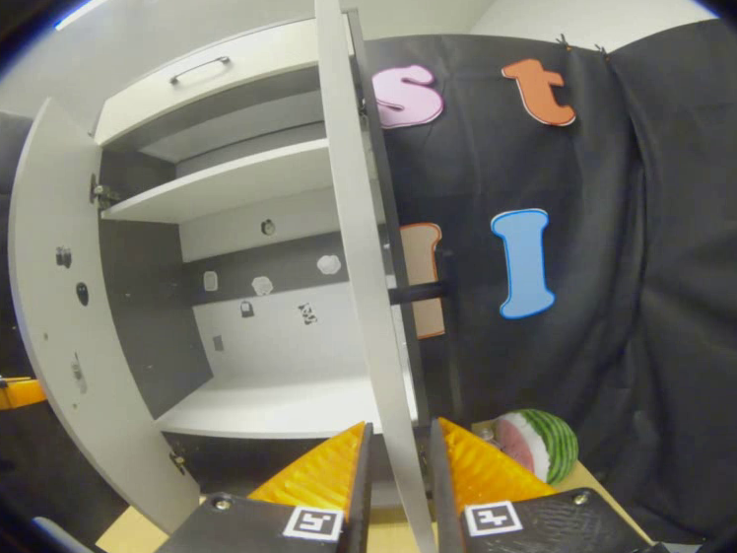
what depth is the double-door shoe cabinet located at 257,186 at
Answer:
It's 522 mm away.
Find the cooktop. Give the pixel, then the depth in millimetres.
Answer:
I can't tell, because I don't see any cooktop.
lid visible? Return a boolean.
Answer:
false
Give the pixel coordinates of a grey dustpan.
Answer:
No grey dustpan in view, so I can't say.
